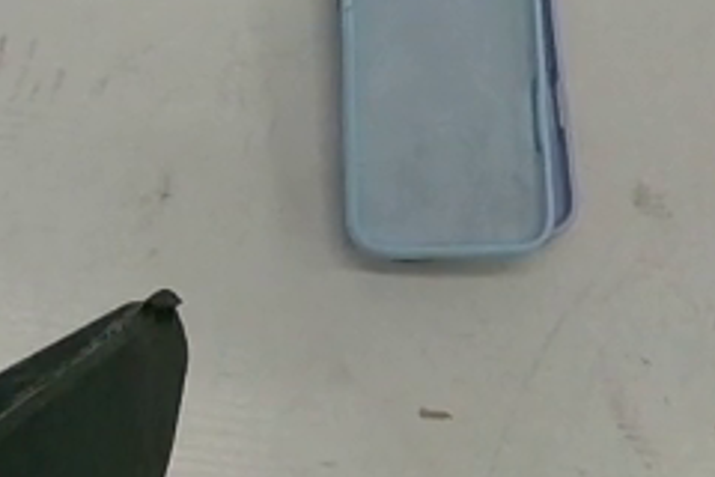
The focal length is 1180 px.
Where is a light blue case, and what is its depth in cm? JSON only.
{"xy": [448, 25], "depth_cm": 44.9}
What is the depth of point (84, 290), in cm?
39.2
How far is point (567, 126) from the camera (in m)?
0.460
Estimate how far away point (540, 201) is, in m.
0.441
